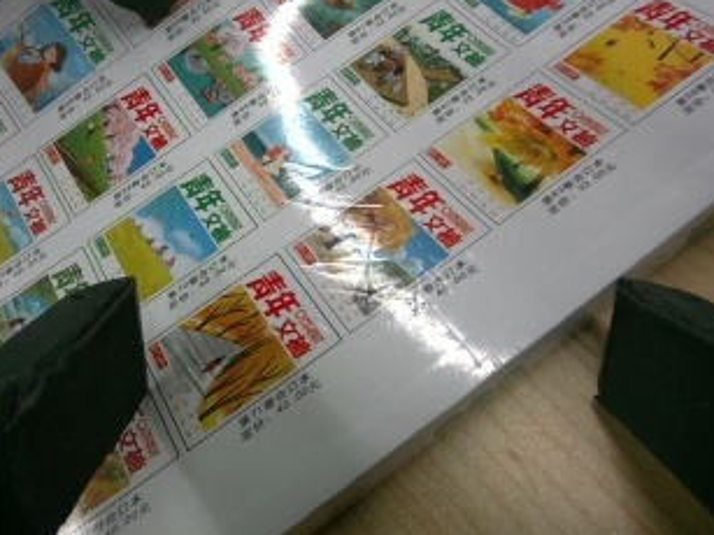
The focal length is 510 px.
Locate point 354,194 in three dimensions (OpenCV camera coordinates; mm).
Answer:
(-1, -16, 109)

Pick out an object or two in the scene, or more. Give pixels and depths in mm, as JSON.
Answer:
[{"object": "cover", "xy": [301, 161], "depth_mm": 115}]

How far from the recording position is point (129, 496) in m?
0.080

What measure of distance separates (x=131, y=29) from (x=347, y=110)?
81 millimetres

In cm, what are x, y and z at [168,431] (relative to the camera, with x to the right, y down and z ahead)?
(-3.2, 2.8, 8.3)

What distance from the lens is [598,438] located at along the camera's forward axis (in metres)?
0.096

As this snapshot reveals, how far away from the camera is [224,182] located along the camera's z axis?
116 millimetres

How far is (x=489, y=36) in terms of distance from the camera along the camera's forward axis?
0.409 feet

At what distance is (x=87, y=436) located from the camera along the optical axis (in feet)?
0.213

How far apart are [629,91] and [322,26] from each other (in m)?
0.077

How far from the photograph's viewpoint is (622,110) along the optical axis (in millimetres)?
109

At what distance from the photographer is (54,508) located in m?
0.058

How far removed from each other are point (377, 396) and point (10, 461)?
0.050 meters

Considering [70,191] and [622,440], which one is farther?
[70,191]

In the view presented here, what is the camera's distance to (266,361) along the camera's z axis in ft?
0.310

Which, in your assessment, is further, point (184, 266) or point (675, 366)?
point (184, 266)

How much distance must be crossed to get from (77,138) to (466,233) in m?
0.106

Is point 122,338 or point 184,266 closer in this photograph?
point 122,338
